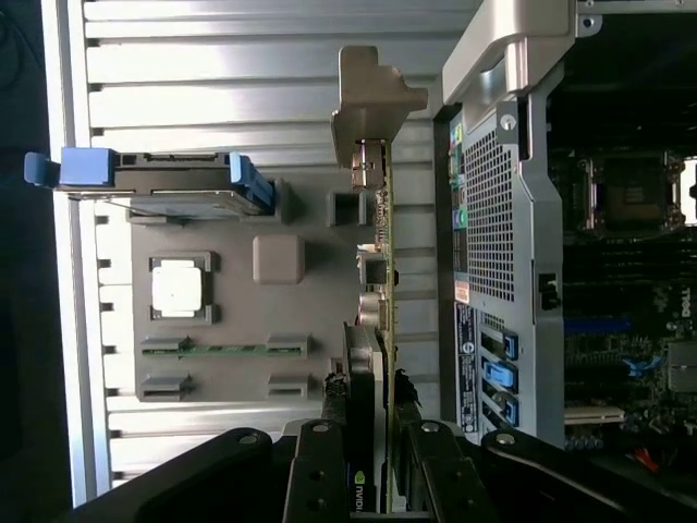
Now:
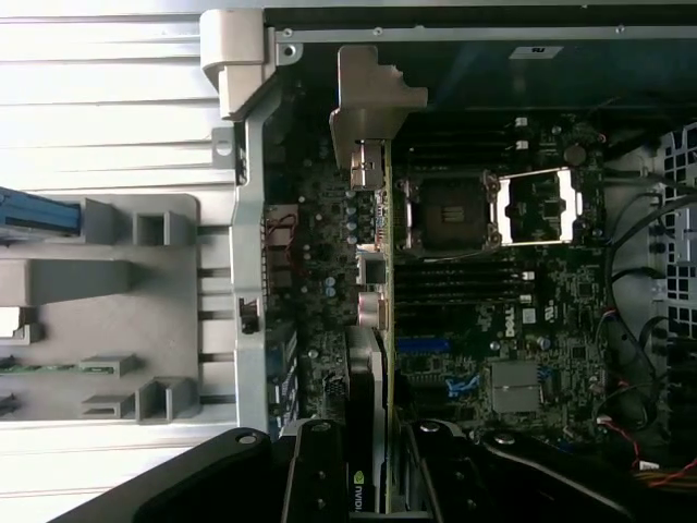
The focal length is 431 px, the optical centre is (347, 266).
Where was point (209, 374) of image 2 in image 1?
hidden
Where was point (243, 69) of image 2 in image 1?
[542, 40]
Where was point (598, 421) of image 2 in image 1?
out of view
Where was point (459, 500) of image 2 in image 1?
on the gripper
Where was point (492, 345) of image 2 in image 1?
[669, 326]
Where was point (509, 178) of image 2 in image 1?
[694, 158]
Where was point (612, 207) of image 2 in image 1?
out of view
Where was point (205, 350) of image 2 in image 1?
hidden
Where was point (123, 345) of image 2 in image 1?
[298, 327]
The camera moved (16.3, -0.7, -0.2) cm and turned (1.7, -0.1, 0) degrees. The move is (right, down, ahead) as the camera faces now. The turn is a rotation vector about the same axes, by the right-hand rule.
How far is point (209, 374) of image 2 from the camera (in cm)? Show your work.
In image 1: hidden, so can't triangulate
Depth by eye ~ 40.0 cm
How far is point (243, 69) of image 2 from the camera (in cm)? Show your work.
In image 1: (542, 40)
Lens distortion: small
With the camera's turn undone = (542, 40) rotated by (-1.7, 0.1, 0) degrees = (540, 56)
Parallax in x = 540 - 243 = 297 px
Pixels from centre = 540 - 347 = 193 px
Depth = (focal length * move right - pixels from centre * move ahead) / parallax = (431 * 16.3 - 193 * (-0.2)) / 297 = (7025.3 - (-38.6)) / 297 = 7063.9 / 297 = 23.8 cm
